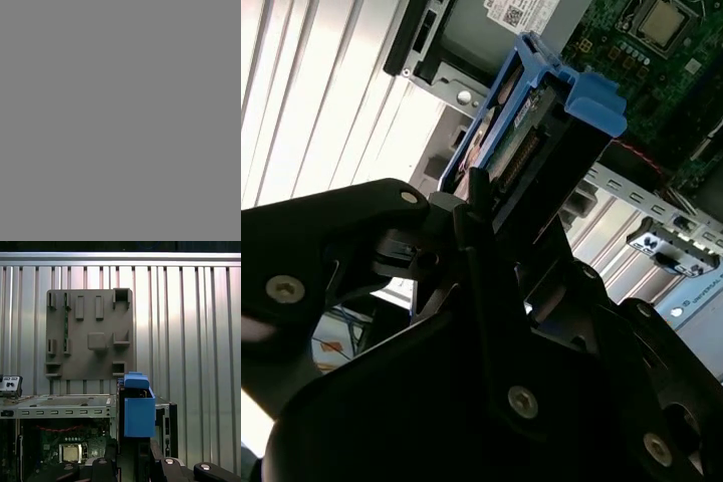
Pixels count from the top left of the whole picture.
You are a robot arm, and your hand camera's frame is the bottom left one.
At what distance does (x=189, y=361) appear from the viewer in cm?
48.3

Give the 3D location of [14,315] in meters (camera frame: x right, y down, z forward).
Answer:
(-0.256, -0.112, 0.478)

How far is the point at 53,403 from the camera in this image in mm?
339

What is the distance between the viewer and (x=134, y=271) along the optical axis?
499mm

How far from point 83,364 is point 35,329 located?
146mm

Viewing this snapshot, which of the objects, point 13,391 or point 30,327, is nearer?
point 13,391

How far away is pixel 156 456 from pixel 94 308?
1.336ft

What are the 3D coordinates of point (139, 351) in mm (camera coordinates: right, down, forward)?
(46, -24, 482)

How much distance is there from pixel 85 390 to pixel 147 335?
7.89 inches

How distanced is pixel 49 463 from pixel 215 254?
64.3 cm

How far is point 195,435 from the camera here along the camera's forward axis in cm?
47.3

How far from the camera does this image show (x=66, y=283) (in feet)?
1.596

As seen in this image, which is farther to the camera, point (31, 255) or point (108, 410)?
point (31, 255)

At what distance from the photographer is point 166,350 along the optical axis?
19.04 inches

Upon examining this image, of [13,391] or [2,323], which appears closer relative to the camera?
[13,391]

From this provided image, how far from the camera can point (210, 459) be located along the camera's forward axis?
1.545 ft

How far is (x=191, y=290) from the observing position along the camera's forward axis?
19.46 inches

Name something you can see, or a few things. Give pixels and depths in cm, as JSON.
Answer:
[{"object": "disk", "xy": [140, 414], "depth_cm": 12.4}]
